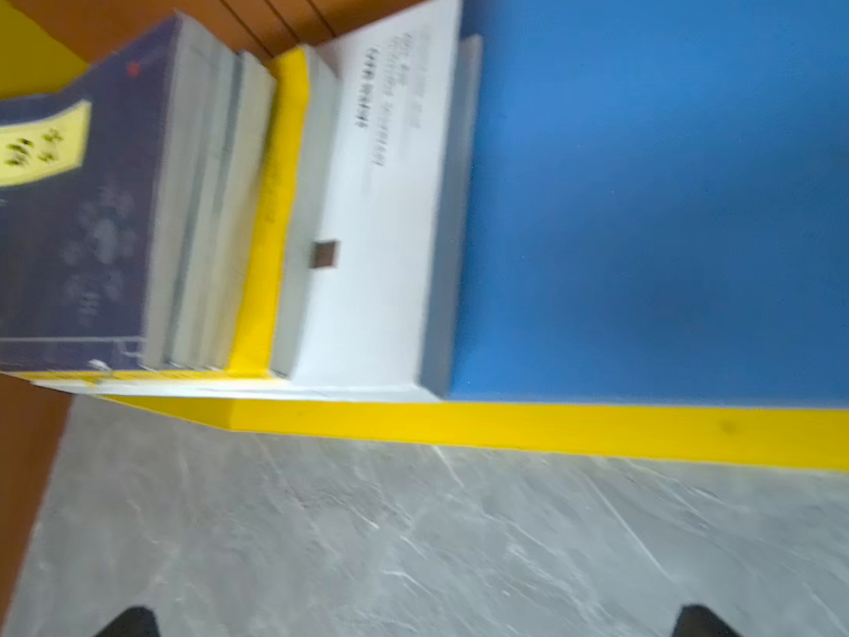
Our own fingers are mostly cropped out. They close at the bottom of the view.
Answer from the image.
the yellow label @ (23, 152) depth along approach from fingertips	0.221 meters.
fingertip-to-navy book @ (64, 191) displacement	Left 0.160 meters, up 0.033 meters, forward 0.187 meters.
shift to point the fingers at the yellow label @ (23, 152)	Left 0.197 meters, up 0.045 meters.
